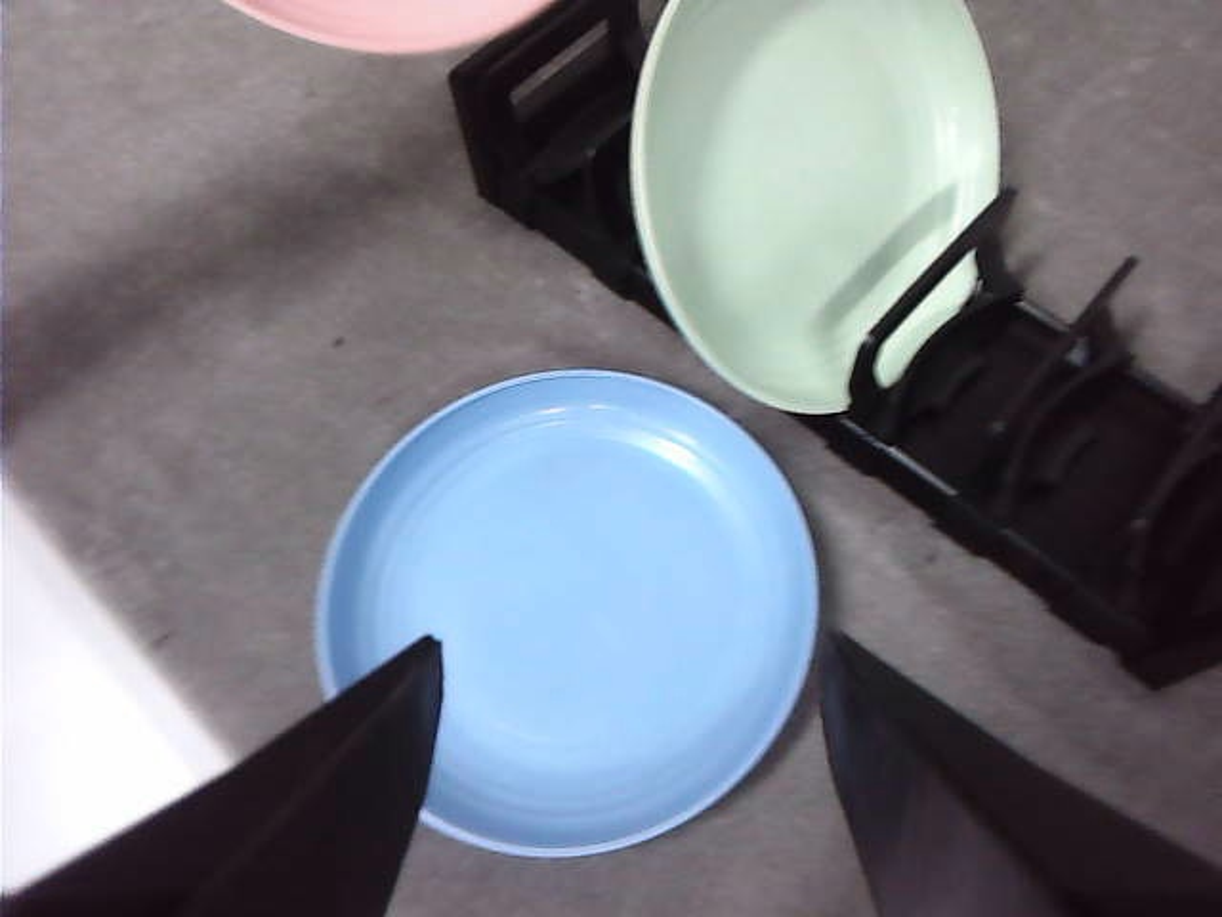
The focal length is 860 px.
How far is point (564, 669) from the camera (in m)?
0.35
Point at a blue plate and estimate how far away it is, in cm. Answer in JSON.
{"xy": [569, 602], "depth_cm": 36.3}
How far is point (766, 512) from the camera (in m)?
0.36
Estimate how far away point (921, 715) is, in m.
0.09
